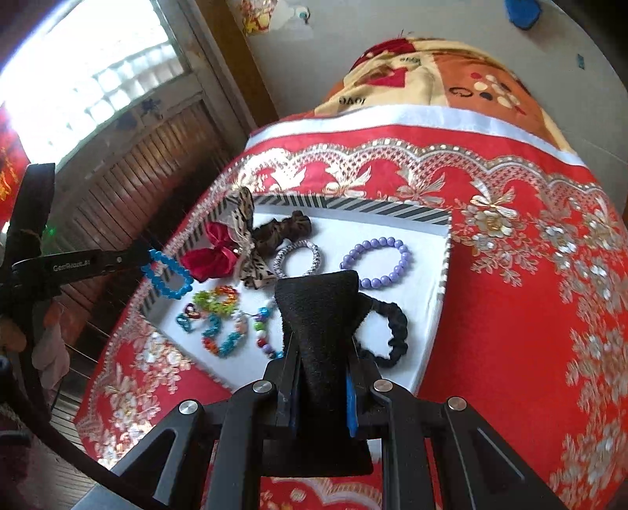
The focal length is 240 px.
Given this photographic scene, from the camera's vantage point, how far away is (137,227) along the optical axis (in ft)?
1.459

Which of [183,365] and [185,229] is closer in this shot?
[183,365]

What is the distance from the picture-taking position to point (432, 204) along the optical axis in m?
0.274

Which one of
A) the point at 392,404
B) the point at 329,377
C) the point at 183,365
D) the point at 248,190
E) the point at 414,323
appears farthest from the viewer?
the point at 248,190

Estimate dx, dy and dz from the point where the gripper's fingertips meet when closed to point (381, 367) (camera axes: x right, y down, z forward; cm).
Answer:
(5.2, 3.5, 5.2)

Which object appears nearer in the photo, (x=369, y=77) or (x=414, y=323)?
(x=414, y=323)

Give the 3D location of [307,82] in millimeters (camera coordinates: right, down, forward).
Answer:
(-27, -620, 580)

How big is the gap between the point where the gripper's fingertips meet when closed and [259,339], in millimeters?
109

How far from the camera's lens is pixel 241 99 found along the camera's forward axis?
0.583 metres

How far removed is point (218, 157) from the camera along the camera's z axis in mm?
618

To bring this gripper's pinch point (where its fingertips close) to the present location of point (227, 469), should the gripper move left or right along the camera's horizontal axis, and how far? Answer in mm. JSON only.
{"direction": "left", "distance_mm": 23}

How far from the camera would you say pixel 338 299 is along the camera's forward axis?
0.116 metres

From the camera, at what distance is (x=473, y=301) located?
19.0 centimetres

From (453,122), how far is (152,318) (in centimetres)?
53.7

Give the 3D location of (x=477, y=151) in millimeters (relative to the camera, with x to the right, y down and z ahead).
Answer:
(240, -189, 263)

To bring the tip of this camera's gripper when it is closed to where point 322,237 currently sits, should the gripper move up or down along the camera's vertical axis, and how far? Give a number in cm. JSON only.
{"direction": "up", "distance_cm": 8.5}

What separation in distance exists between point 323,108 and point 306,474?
0.524 m

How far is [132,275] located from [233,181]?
0.326 metres

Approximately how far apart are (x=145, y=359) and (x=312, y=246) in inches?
10.78

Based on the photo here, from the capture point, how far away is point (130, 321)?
0.316m

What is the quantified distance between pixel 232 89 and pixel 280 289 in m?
0.764

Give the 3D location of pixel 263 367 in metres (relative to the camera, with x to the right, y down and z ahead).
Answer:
(-0.048, 0.082, 0.211)

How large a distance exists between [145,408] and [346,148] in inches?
18.71

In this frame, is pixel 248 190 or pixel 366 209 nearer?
pixel 366 209

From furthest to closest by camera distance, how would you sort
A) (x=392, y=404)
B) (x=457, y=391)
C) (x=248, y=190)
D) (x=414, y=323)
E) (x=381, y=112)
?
(x=381, y=112) > (x=248, y=190) > (x=414, y=323) > (x=457, y=391) > (x=392, y=404)

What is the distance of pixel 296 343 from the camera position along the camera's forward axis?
0.108 metres

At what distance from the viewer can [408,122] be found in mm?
309
